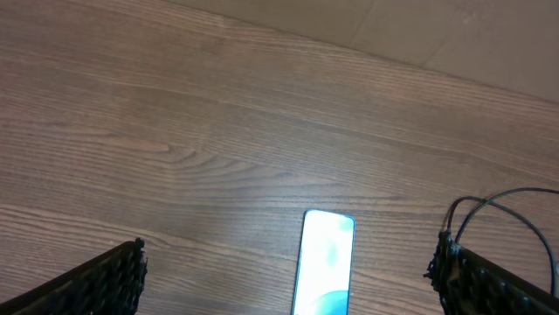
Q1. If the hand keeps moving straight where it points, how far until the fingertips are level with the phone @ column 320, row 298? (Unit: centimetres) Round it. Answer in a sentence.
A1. Depth-wise, along the approach, the phone @ column 320, row 298 lies in front of the fingers by 19 centimetres.

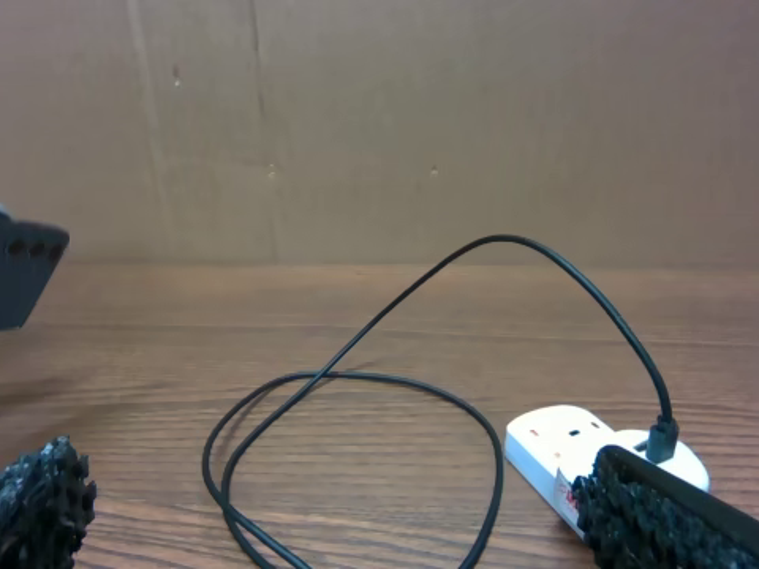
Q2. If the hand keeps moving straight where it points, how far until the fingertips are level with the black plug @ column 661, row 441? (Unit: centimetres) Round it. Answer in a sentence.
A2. Depth-wise, along the approach, the black plug @ column 661, row 441 lies in front of the fingers by 13 centimetres.

